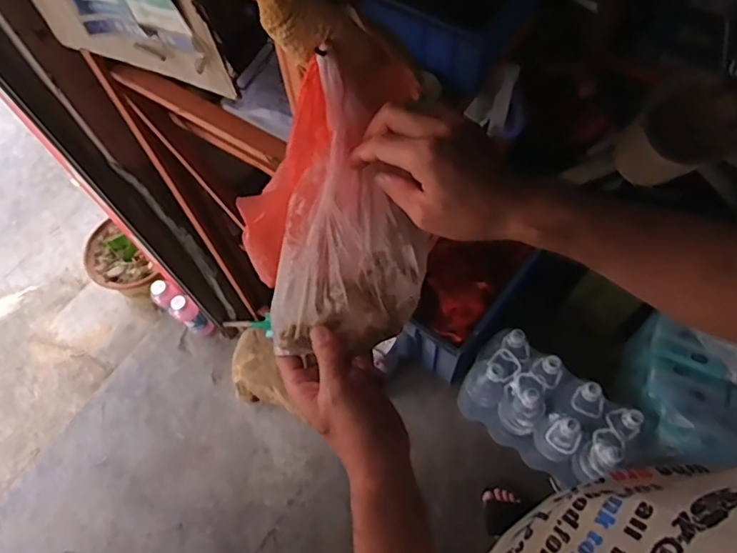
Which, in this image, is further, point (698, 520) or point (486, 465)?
point (486, 465)

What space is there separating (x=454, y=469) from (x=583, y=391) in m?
0.490

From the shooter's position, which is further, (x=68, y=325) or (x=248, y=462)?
(x=68, y=325)

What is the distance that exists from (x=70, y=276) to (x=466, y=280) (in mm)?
1791

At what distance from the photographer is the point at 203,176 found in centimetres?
91.1

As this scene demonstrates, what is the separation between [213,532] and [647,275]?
4.858 ft

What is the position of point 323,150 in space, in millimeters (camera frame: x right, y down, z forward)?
(-37, -104, 447)

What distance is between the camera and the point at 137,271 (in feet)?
5.767

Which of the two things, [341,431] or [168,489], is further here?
[168,489]

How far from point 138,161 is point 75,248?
164.7 centimetres

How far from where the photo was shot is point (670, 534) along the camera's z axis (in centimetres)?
30.6

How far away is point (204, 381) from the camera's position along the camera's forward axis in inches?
68.40

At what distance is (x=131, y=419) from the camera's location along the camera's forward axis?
168.1cm

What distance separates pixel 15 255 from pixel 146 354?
3.509 ft

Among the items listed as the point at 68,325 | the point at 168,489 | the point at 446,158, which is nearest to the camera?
the point at 446,158

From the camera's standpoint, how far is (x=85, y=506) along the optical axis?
158.8 cm

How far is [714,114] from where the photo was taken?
112.7cm

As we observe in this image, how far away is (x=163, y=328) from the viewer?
1834 millimetres

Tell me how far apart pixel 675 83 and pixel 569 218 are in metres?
0.953

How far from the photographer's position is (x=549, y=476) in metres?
1.539

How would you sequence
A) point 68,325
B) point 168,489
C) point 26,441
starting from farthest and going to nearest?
point 68,325 > point 26,441 > point 168,489

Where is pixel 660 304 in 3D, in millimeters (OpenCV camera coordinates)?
(226, 21, 418)

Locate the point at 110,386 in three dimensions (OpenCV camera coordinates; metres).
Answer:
(-0.841, 0.359, 1.760)
